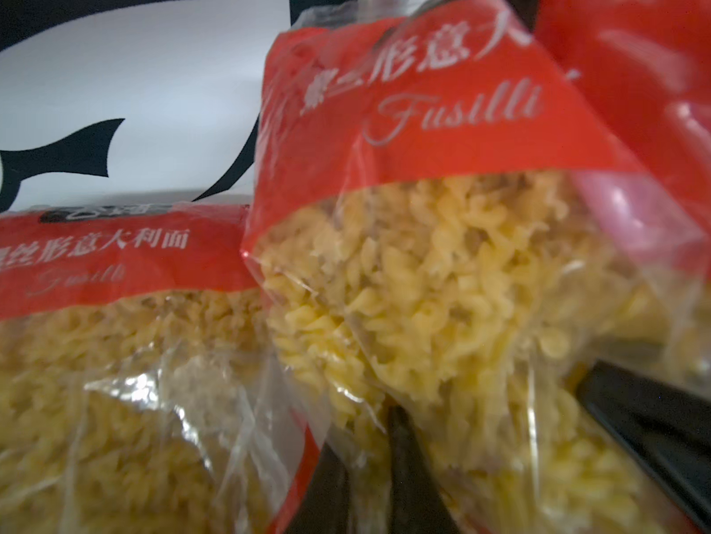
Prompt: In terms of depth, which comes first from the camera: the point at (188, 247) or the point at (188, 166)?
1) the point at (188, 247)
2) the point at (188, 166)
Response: 1) the point at (188, 247)

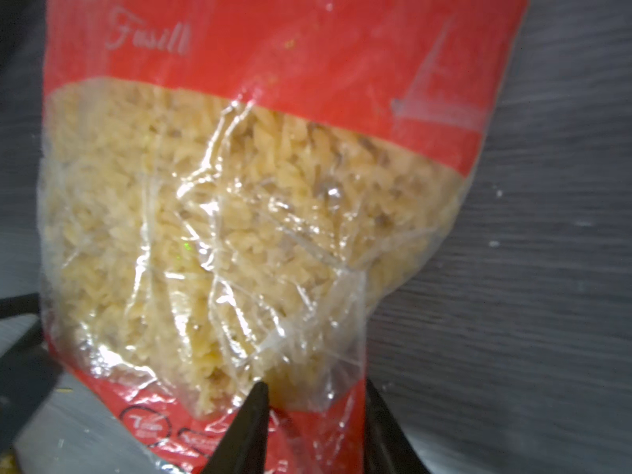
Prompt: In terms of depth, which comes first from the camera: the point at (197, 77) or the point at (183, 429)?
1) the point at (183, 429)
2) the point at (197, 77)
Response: 2) the point at (197, 77)

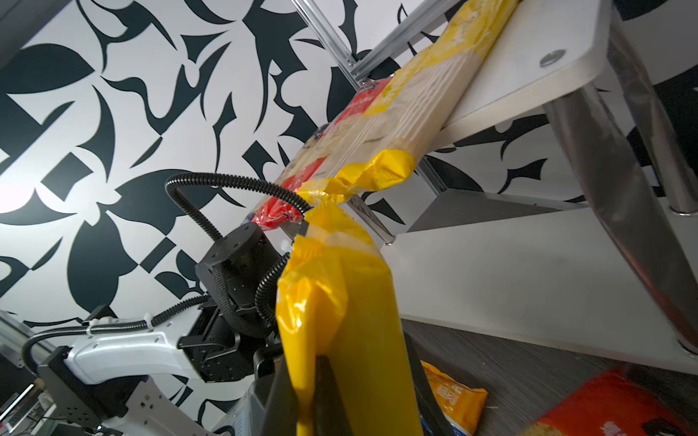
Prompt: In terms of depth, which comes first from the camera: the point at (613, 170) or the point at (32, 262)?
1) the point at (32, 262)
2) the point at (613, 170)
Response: 2) the point at (613, 170)

